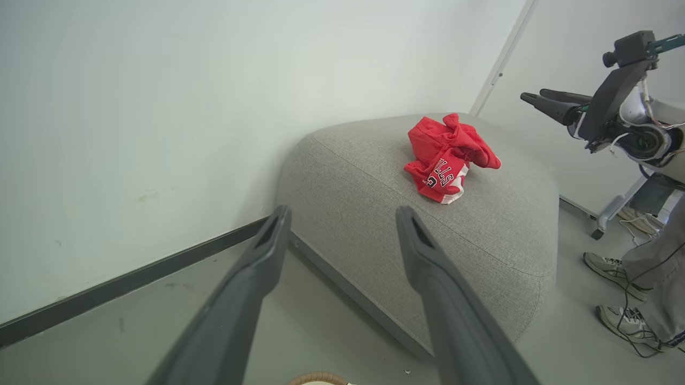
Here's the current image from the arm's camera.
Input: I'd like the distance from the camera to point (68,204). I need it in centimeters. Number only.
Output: 34
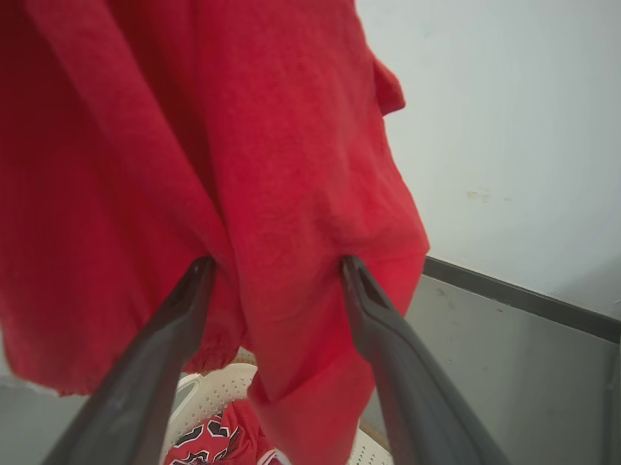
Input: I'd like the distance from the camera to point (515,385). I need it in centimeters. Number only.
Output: 48
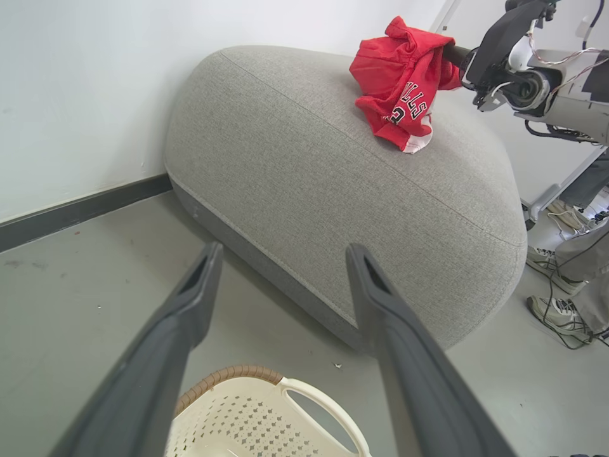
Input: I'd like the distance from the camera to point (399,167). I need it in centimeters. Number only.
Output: 39
